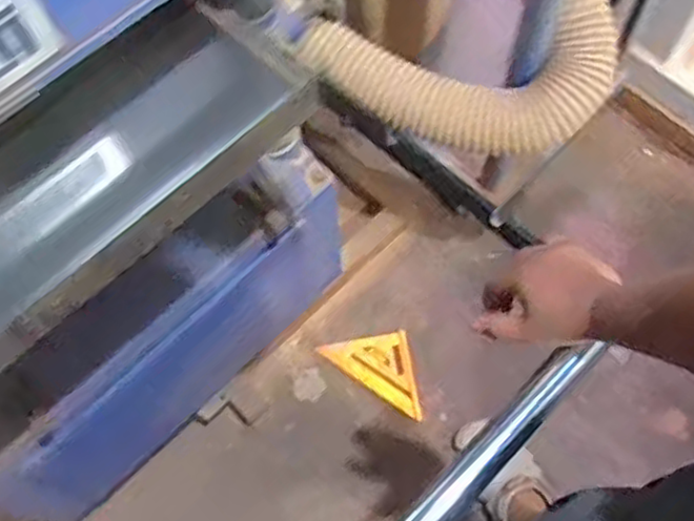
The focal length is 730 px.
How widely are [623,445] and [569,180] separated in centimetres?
58.3

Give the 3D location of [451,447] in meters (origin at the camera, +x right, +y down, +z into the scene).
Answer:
(0.194, 0.348, 1.360)

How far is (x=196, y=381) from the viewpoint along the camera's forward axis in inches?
52.93

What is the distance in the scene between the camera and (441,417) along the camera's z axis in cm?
141.1

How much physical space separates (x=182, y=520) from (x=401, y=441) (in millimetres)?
437

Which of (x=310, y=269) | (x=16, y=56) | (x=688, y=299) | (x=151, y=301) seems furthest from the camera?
(x=310, y=269)

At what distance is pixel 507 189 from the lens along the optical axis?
146.5cm

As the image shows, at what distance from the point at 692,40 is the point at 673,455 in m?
0.927

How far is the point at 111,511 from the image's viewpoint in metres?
1.344

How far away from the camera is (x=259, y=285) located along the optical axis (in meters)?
1.303

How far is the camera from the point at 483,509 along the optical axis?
129.6 cm

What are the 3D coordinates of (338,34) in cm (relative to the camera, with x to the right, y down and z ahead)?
(-1.4, -36.3, 117.5)

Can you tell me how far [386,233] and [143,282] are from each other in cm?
71.2

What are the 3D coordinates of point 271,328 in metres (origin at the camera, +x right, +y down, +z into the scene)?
(-0.143, 0.129, 1.391)

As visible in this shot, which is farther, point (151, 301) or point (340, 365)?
point (340, 365)

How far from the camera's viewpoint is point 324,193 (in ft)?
4.059

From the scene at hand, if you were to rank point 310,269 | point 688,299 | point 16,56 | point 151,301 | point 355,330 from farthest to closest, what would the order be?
point 355,330 → point 310,269 → point 151,301 → point 16,56 → point 688,299

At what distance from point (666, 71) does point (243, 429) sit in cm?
115.5

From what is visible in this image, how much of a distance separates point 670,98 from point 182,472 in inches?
51.00

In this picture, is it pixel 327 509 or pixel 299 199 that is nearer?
pixel 299 199

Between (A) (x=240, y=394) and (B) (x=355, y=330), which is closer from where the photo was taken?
(A) (x=240, y=394)

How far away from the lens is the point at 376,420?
141.1 centimetres

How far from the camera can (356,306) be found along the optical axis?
5.161 feet
